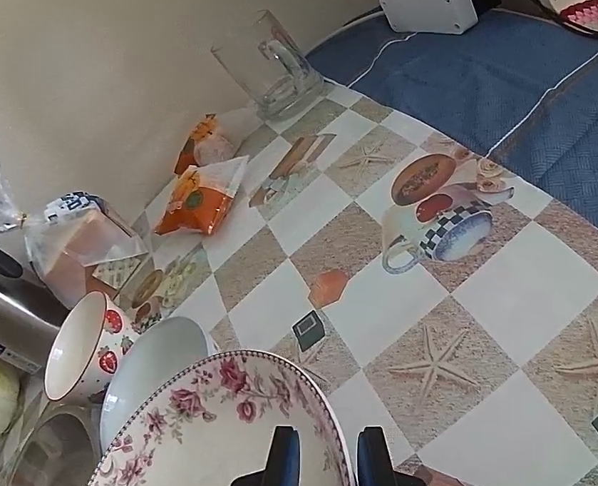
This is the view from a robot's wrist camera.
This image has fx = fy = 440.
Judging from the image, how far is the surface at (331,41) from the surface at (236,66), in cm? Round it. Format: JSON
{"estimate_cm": 16}
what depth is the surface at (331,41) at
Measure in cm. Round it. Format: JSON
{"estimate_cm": 55}
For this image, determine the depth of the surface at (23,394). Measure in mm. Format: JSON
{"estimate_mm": 555}
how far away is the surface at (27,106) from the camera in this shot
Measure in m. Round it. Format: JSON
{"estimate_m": 0.49}
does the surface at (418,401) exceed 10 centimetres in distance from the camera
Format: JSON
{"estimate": true}
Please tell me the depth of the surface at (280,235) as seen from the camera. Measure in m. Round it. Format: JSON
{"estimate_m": 0.36}
